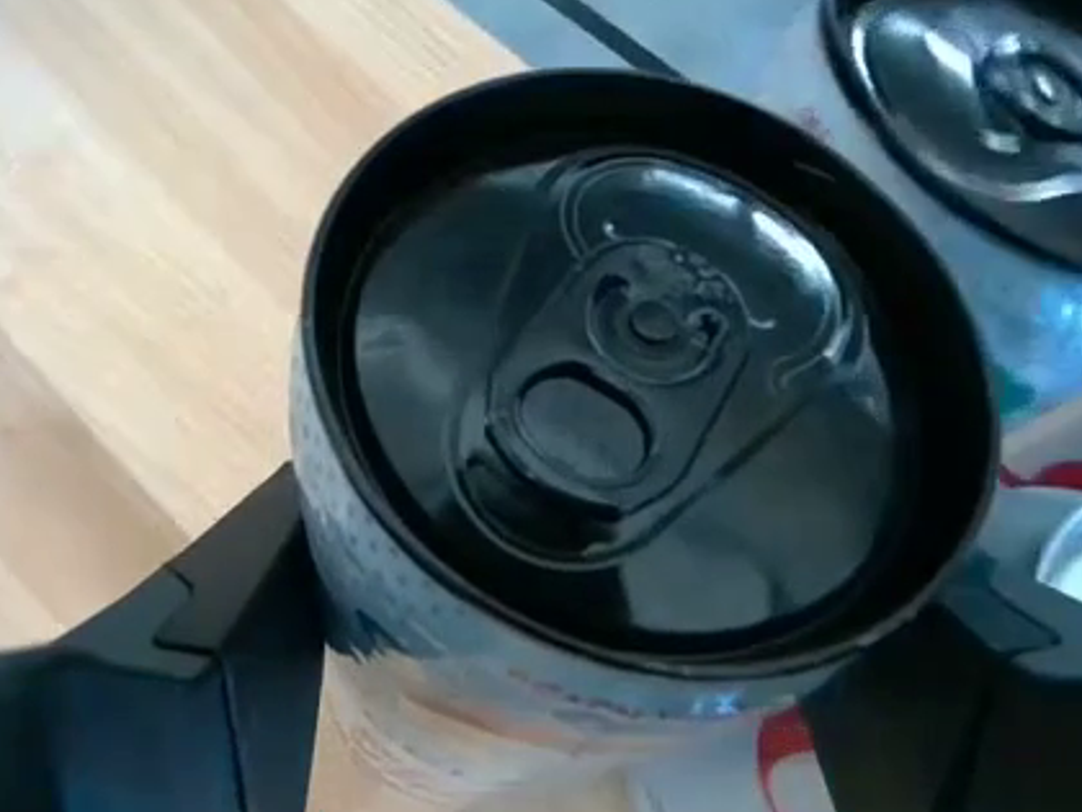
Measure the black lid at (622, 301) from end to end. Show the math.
True size ≈ 5.7 cm
Edges: (529, 75), (762, 642)
Apparent size = √((762 - 529)² + (642 - 75)²) = 613 px
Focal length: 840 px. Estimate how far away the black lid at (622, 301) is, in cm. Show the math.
Distance from the camera = focal length × true size / apparent size = 840 × 5.7 / 613 = 7.8 cm
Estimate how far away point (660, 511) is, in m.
0.071
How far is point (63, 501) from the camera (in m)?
0.343
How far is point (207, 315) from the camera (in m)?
0.234
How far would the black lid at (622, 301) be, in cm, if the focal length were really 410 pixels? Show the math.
Distance from the camera = focal length × true size / apparent size = 410 × 5.7 / 613 = 3.8 cm
